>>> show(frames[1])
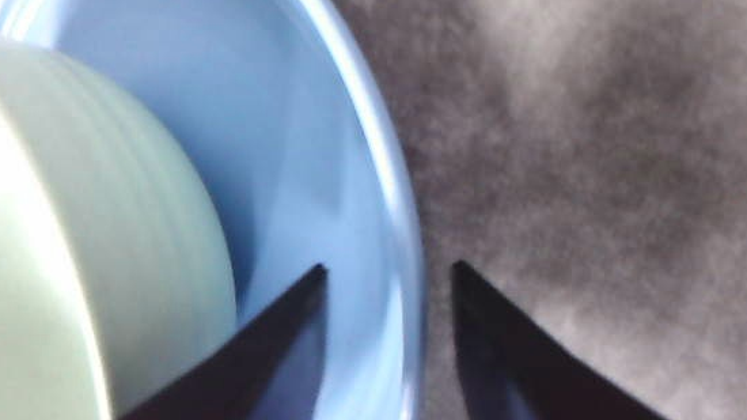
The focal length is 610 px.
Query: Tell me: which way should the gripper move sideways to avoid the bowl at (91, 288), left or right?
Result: Right.
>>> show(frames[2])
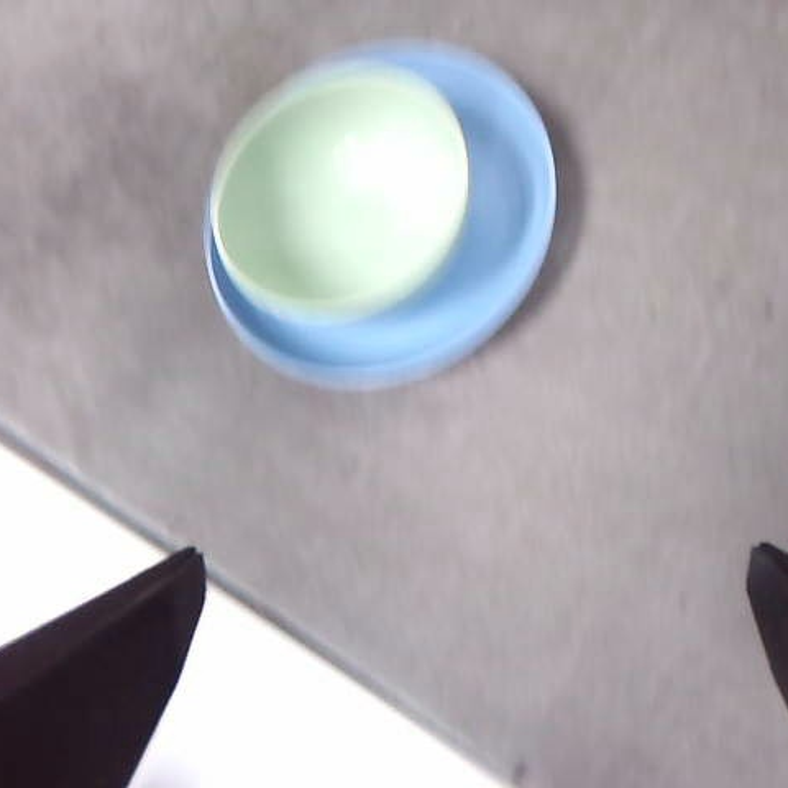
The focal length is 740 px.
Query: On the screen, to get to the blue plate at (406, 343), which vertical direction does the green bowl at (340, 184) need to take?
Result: Down.
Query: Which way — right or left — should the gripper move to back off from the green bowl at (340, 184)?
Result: Right.
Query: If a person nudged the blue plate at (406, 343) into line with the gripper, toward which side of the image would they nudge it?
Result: Right.
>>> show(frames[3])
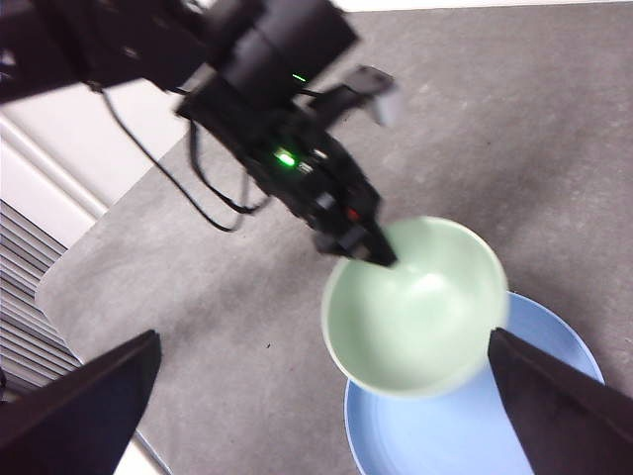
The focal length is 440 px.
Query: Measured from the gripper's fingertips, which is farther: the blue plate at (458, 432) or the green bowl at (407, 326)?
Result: The blue plate.
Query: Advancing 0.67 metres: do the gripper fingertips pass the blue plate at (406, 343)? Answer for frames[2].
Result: Yes.
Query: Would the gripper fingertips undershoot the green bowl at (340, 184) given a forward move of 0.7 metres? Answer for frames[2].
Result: No.
